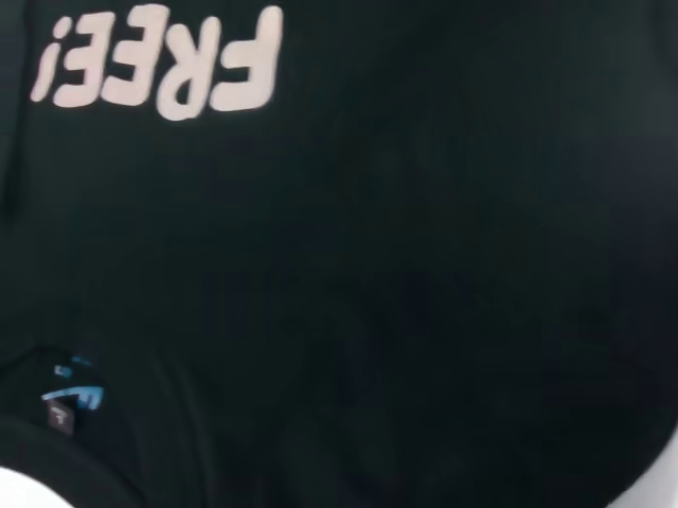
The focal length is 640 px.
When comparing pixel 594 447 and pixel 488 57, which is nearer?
pixel 594 447

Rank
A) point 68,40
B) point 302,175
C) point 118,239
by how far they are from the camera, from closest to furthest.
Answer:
point 302,175 → point 118,239 → point 68,40

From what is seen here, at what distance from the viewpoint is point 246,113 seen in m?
0.284

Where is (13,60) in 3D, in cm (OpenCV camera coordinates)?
(-19.6, -11.5, 38.1)

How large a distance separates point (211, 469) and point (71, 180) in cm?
17.2

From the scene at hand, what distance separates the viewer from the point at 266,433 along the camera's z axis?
0.245 meters

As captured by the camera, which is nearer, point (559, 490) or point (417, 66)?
point (559, 490)

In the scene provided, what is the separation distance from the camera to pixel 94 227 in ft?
1.044

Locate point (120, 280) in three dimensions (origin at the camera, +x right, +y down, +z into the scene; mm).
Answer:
(-105, 12, 302)

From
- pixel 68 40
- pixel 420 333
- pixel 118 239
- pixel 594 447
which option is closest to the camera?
pixel 594 447

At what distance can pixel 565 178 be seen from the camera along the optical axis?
0.683 ft

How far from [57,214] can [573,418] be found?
10.57 inches

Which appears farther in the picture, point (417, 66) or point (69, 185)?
point (69, 185)

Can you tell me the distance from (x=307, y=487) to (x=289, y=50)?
179 millimetres

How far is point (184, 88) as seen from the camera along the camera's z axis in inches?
12.07

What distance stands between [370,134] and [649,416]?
0.448 ft

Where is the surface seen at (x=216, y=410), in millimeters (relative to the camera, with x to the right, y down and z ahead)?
(-52, 62, 259)

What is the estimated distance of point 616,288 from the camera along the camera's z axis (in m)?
0.194

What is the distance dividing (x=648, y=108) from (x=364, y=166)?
0.099 m

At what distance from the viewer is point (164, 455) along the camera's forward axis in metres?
0.267

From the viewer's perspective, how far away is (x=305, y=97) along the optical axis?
0.269 metres

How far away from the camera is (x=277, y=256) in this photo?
26.0 cm

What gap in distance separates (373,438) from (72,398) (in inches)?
6.20
